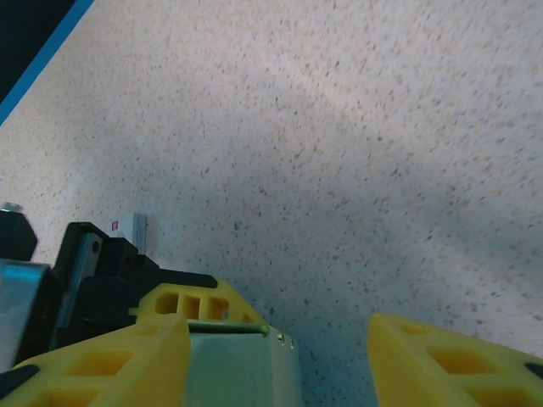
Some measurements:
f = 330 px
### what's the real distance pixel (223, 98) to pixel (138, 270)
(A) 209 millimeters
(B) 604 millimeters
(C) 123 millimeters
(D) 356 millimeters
A

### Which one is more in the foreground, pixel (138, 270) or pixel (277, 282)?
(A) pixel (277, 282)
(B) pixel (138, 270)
B

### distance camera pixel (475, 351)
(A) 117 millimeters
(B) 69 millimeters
B

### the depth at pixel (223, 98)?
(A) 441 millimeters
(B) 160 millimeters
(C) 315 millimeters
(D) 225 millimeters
C

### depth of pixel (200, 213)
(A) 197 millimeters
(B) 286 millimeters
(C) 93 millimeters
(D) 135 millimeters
B

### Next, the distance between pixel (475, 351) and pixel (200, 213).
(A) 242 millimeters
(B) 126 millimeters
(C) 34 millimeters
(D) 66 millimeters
A

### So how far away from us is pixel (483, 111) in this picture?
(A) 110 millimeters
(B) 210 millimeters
B

